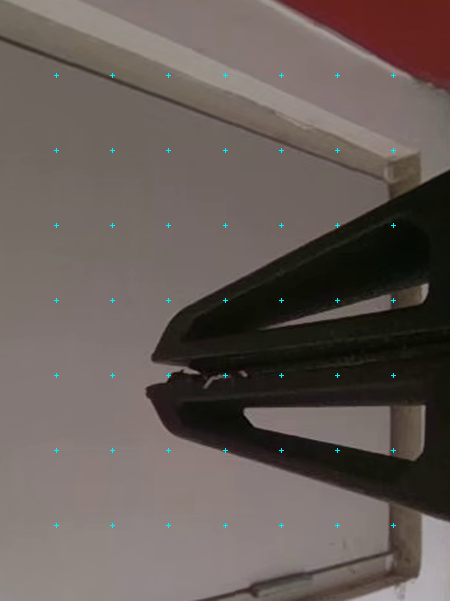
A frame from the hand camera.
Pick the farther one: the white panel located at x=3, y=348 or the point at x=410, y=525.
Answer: The point at x=410, y=525.
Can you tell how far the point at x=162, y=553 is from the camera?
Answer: 80.4 cm.
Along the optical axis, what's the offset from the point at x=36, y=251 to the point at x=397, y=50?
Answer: 31.3 cm.
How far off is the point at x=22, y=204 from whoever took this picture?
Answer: 73.0 cm.
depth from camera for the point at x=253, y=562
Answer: 89.9 cm.
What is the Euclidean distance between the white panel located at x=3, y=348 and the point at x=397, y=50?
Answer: 62.1 cm.
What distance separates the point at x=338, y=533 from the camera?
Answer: 101.6 cm.
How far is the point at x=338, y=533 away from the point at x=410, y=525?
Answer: 12.7 cm.
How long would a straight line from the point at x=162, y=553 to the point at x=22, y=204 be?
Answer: 35.9 cm.
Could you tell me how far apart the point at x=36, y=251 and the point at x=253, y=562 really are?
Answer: 42.1 cm.
